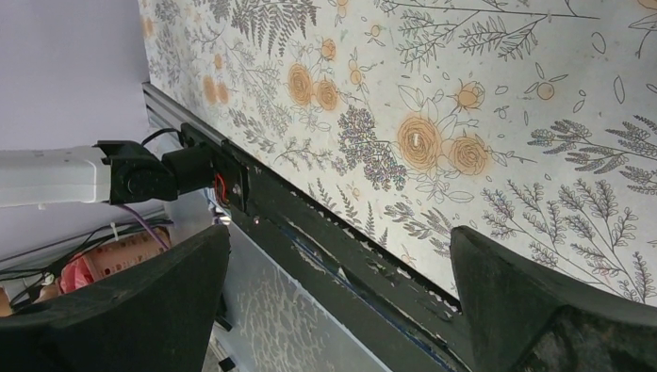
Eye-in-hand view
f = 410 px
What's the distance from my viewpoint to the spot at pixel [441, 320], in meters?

0.330

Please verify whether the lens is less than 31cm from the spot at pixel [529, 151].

yes

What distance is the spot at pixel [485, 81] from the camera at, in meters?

0.242

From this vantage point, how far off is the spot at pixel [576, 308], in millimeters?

68

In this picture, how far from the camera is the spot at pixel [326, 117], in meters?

0.374

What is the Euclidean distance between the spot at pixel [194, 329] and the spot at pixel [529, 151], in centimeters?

20.4

